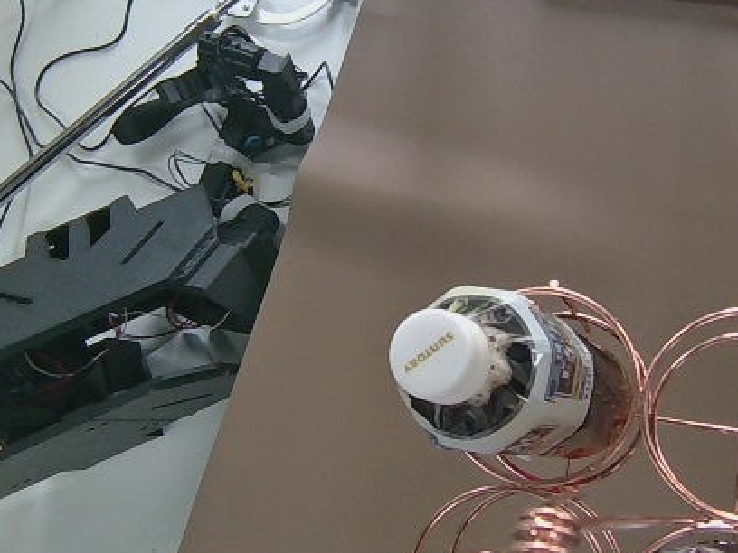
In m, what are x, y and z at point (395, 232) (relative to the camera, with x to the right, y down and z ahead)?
(0.021, -0.035, 0.675)

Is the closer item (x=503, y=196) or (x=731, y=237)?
(x=731, y=237)

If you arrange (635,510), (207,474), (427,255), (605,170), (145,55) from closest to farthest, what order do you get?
(635,510) → (605,170) → (427,255) → (207,474) → (145,55)

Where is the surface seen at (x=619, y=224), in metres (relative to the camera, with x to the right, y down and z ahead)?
(0.184, -0.038, 0.606)

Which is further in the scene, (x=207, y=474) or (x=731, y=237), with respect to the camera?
(x=207, y=474)

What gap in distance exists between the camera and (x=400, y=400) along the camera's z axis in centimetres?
65.2

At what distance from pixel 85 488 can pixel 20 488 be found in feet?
0.20

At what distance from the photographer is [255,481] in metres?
0.69

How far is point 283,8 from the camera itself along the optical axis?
87.0cm

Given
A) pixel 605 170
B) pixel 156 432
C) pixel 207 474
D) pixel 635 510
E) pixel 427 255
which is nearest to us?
pixel 635 510

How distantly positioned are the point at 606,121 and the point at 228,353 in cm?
42.4

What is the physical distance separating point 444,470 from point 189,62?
0.52 metres

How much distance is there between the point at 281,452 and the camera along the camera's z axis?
68.5 centimetres

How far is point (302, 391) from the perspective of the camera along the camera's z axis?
686mm

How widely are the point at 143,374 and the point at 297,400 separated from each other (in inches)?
8.88

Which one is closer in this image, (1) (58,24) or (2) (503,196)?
(2) (503,196)

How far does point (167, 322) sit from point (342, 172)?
0.25 m

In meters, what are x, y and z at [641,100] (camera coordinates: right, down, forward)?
(0.202, -0.131, 0.614)

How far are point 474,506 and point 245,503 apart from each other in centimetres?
19.4

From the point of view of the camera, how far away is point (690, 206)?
23.14 inches

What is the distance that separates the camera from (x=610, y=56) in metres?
0.63

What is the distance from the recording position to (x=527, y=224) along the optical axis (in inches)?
24.95

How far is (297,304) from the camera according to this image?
27.54 inches
